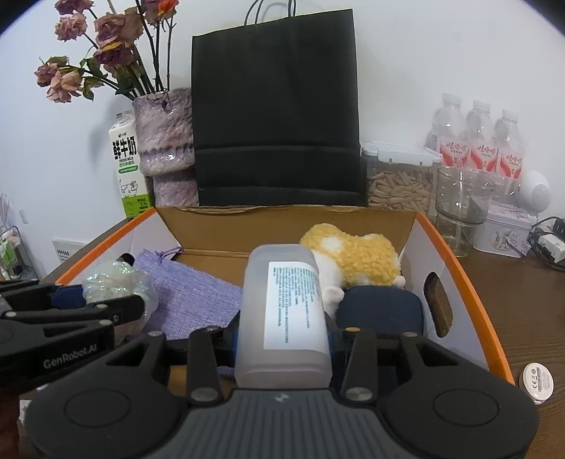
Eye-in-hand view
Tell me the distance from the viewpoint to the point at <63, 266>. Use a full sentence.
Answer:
In this image, the depth of the point at <63, 266> is roughly 344 mm.
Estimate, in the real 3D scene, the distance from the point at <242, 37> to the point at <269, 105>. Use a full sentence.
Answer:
Between the point at <242, 37> and the point at <269, 105>, the distance is 122 mm.
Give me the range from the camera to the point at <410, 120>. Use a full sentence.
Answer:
The point at <410, 120> has a depth from the camera of 371 mm.
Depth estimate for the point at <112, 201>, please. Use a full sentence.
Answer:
The camera is separated from the point at <112, 201> by 642 mm.
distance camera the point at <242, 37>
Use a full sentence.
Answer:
The distance between the camera and the point at <242, 37> comes out to 281 mm.
